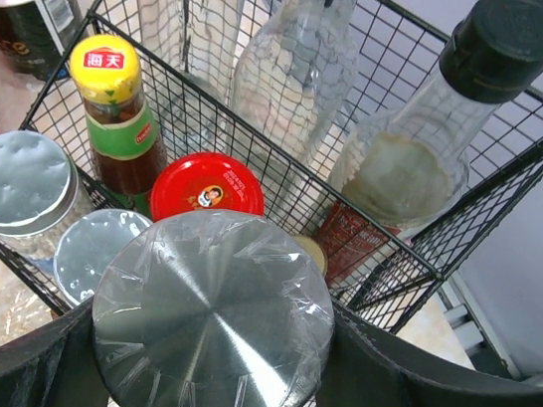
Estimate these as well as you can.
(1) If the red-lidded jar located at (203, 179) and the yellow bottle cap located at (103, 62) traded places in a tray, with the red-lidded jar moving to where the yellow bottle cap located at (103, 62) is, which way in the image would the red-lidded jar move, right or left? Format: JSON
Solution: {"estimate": "left"}
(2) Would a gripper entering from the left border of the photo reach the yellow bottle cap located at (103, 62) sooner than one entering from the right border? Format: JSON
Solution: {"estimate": "yes"}
